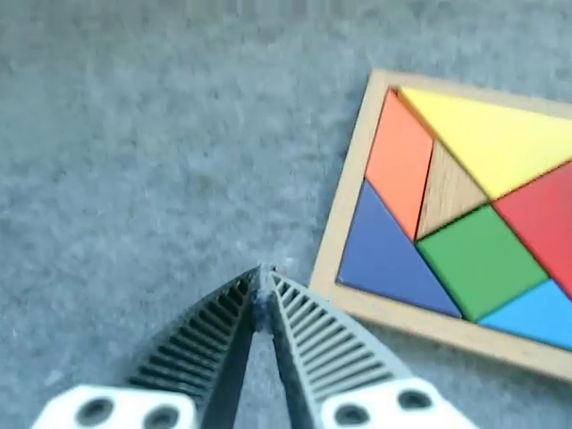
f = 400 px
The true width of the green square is 0.036 metres.
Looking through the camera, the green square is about 0.157 metres away.
